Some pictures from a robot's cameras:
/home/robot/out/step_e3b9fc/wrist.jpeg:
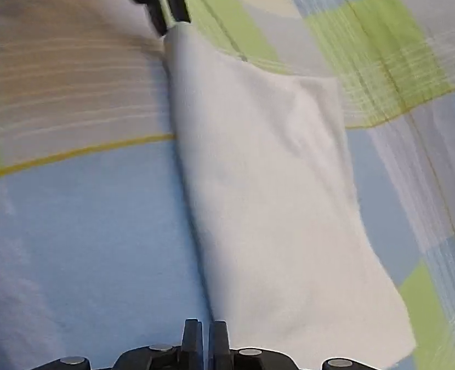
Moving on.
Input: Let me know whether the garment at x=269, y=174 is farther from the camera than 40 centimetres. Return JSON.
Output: {"estimate": false}
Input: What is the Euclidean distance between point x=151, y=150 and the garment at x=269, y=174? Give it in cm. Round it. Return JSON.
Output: {"estimate_cm": 8}
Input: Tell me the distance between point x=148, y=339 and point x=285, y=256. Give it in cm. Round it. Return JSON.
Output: {"estimate_cm": 9}
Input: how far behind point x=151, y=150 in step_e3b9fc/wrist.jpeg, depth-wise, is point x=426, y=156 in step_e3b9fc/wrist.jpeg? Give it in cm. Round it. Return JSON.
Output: {"estimate_cm": 28}
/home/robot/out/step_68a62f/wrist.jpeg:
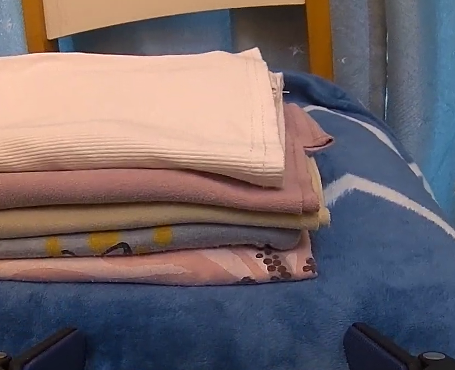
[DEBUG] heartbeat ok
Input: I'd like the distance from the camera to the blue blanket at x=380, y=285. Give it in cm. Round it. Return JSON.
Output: {"estimate_cm": 16}
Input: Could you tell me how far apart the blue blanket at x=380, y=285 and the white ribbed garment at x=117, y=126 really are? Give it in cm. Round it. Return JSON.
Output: {"estimate_cm": 13}
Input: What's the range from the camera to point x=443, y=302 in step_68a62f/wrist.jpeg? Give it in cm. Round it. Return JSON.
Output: {"estimate_cm": 15}
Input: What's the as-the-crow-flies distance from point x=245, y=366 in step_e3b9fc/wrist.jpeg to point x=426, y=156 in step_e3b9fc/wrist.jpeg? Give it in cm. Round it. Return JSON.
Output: {"estimate_cm": 46}
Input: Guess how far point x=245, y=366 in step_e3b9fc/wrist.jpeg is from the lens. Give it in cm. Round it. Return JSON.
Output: {"estimate_cm": 10}
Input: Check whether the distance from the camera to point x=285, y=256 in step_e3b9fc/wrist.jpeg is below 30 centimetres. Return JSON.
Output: {"estimate": true}
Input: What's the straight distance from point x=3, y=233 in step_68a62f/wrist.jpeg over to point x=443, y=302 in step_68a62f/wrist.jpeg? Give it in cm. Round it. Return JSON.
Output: {"estimate_cm": 20}
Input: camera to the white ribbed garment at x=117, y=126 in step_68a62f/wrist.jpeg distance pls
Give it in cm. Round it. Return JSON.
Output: {"estimate_cm": 18}
